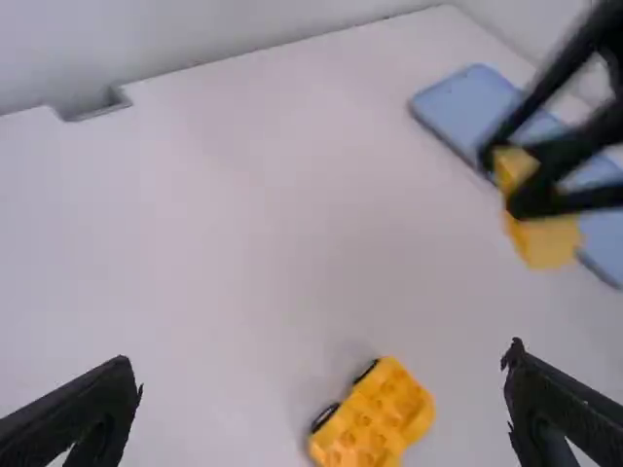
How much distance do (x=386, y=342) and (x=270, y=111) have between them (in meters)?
0.29

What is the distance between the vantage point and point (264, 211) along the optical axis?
36.3 cm

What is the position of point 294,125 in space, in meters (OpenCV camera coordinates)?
(-0.030, -0.132, 0.447)

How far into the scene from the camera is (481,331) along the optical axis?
0.37 meters

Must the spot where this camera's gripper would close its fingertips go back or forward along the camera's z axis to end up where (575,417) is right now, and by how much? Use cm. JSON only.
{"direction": "back", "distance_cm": 2.5}

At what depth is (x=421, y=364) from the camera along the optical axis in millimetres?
328

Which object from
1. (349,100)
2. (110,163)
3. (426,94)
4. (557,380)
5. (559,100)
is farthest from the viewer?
(559,100)

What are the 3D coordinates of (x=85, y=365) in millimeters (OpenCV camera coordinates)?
(-154, 84, 247)

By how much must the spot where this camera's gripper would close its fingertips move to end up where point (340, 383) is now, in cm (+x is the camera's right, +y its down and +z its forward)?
(1.5, 8.0, 20.1)

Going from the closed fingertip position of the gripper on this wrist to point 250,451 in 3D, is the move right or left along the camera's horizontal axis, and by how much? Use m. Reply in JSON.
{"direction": "left", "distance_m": 0.047}

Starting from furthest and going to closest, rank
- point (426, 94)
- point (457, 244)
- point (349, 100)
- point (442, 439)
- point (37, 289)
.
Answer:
point (426, 94) > point (349, 100) > point (457, 244) > point (442, 439) > point (37, 289)

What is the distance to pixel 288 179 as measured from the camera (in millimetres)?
396

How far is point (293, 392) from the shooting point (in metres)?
0.28

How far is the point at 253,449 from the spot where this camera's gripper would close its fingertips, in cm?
19.6

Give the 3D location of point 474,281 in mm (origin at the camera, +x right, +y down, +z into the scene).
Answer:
(164, 47, 403)

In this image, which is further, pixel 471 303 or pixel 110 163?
pixel 471 303

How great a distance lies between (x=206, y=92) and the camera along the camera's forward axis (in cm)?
42.8

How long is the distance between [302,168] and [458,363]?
0.25 metres

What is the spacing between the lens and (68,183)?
0.31 metres

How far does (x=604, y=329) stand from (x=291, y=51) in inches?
20.82

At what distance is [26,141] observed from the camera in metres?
0.32

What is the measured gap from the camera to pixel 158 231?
316mm

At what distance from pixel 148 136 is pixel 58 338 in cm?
20.2

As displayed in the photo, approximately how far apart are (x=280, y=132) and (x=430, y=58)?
1.260ft

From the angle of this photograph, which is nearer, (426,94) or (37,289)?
(37,289)

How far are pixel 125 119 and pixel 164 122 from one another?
36 mm

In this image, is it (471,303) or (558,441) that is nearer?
(558,441)
